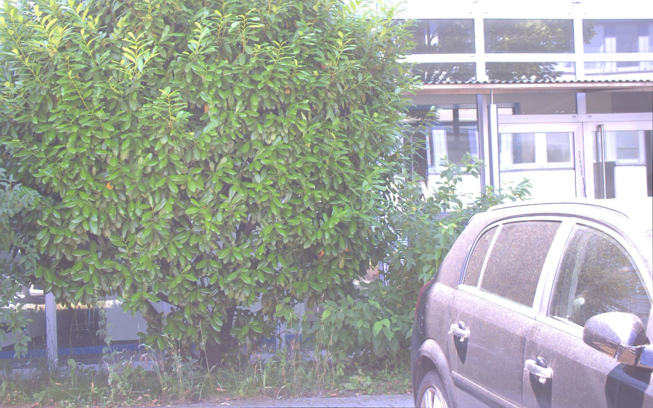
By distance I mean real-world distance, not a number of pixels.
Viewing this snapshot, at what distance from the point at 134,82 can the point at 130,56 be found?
0.26m

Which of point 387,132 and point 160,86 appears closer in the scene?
point 160,86

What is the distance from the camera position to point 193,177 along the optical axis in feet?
27.0

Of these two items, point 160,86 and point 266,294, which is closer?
point 160,86

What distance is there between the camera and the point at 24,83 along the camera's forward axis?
28.2 feet

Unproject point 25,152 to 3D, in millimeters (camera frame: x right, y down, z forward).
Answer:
(-2082, -326, 8117)

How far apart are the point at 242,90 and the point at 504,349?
3796 millimetres

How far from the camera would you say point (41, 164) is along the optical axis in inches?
324

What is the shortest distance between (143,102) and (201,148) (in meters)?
0.50

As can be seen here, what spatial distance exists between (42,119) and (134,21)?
962mm

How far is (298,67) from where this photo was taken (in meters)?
8.34

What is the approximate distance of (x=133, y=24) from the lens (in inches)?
331

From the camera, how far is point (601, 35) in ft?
47.2

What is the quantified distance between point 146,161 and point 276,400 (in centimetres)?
192

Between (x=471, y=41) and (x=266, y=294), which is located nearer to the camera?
(x=266, y=294)

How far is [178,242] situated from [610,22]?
7067mm

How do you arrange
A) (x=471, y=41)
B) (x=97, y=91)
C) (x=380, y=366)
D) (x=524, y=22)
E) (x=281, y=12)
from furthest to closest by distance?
(x=471, y=41) > (x=524, y=22) > (x=380, y=366) > (x=281, y=12) > (x=97, y=91)

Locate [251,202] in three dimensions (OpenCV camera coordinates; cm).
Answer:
(-51, 2, 823)

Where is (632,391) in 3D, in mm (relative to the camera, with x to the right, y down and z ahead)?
(986, 611, 3736)

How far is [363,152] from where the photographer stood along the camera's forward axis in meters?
8.78

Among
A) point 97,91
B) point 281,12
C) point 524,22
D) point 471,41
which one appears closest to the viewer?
point 97,91

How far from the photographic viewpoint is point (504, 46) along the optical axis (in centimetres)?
1473

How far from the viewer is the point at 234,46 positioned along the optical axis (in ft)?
27.0
